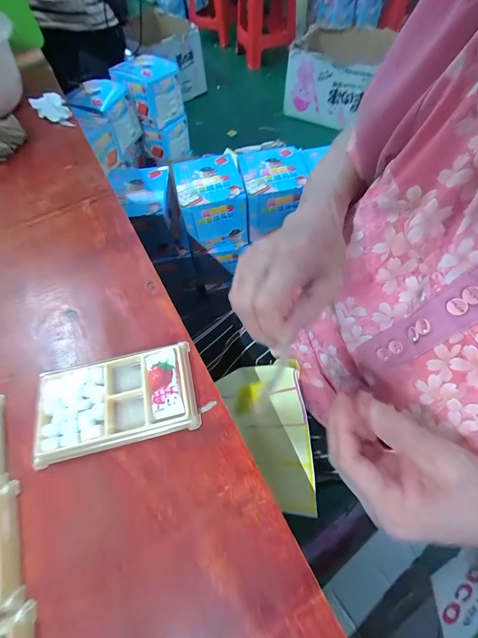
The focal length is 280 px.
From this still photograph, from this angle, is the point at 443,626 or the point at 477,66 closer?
the point at 477,66

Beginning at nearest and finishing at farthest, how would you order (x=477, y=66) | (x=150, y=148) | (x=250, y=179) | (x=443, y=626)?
(x=477, y=66) → (x=443, y=626) → (x=250, y=179) → (x=150, y=148)

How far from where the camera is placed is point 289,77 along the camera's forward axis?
1.489 m

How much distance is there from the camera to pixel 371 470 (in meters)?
0.184

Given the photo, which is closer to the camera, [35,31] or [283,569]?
[283,569]

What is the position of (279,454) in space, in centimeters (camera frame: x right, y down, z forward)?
(4.5, 14.9, 31.4)

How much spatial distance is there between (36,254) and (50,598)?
32.3 centimetres

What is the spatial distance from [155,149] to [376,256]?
1.011 metres

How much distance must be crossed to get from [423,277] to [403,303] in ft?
0.084

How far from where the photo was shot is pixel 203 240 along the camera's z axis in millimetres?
699

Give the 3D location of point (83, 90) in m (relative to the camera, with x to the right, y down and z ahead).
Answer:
(-0.463, -0.681, 0.847)

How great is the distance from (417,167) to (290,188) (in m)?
0.433

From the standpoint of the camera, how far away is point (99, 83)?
790 millimetres

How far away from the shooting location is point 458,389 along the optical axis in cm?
22.3

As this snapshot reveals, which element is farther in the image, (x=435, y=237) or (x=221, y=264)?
(x=221, y=264)

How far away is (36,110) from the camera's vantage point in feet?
1.644

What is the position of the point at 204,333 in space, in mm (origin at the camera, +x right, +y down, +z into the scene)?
(-58, 24, 483)

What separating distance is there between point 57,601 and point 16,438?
12.6 centimetres

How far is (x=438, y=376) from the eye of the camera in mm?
229

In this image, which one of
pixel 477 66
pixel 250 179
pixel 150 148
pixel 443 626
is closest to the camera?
pixel 477 66

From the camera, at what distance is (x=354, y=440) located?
0.195 meters

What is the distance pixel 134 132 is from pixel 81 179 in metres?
0.613

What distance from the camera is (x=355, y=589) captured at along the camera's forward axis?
0.456m
